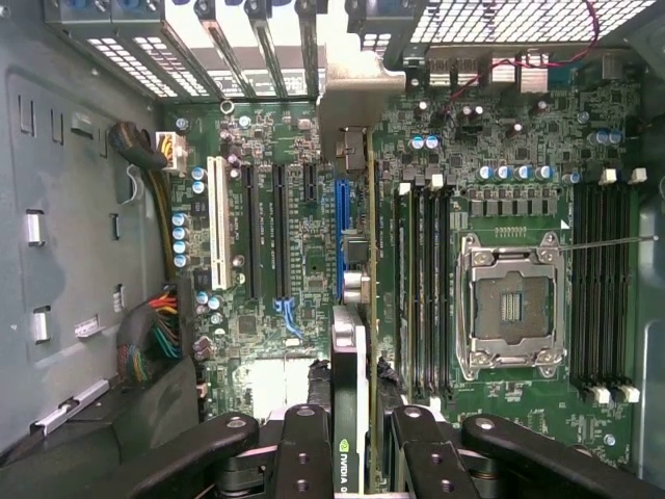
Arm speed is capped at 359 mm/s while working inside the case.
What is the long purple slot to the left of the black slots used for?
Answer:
That long slot is white or cream, not purple, and it is an expansion slot.
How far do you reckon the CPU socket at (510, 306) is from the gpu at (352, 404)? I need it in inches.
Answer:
Around 7.5 in
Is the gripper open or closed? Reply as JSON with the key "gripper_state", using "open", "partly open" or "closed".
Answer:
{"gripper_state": "partly open"}
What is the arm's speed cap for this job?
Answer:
359 mm/s
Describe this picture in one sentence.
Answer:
A black gripper reaches into an open computer case, with an NVIDIA card between its fingers above a circuit board with slots and a CPU socket.
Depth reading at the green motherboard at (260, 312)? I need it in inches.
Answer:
Around 11.1 in
